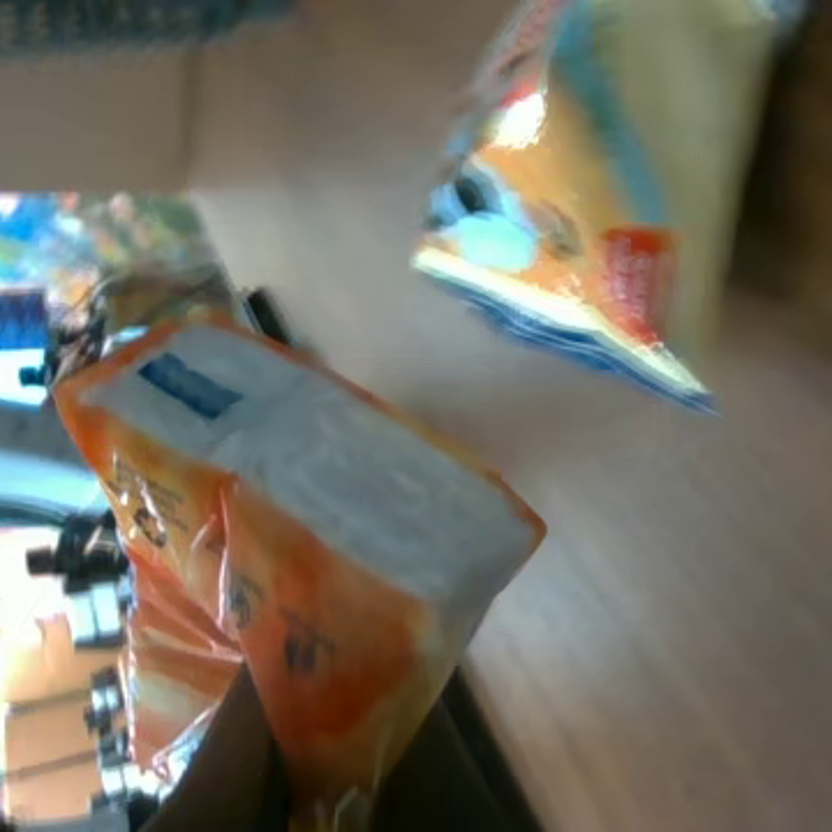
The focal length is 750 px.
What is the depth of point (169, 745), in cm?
10.6
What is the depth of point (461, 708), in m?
0.412
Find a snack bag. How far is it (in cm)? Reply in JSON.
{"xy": [562, 234], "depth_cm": 19.4}
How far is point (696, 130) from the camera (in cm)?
18.5
